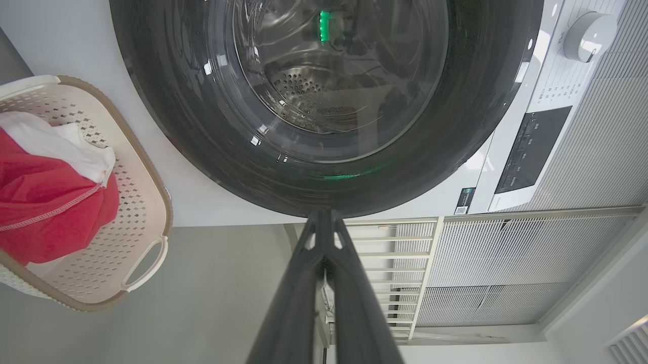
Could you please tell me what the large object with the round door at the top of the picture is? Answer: It is a white front-loading laundry machine with a dark round door.
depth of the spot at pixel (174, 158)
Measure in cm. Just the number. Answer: 40.9
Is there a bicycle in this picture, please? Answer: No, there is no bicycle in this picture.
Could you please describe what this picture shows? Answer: The picture shows a front-loading laundry machine with a dark round door, a perforated basket holding red and white fabric beside it, and a dark gripper at the bottom edge.
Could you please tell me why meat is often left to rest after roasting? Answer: Resting helps the meat keep more of its juices when it is sliced.
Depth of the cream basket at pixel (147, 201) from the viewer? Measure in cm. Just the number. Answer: 43.1
